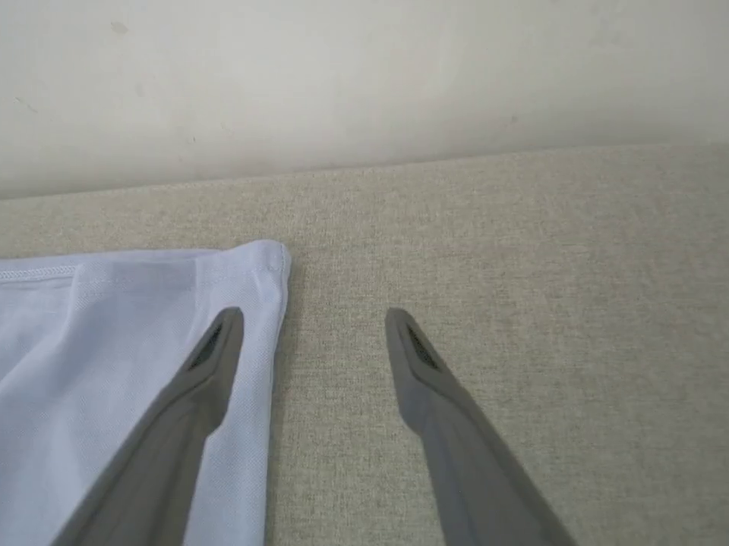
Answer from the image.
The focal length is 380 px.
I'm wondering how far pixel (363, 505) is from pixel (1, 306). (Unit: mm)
255
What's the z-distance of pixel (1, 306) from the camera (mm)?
213
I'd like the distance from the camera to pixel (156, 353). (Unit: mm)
191
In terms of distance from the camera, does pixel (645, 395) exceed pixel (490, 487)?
Yes.
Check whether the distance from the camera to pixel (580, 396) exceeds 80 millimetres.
Yes.
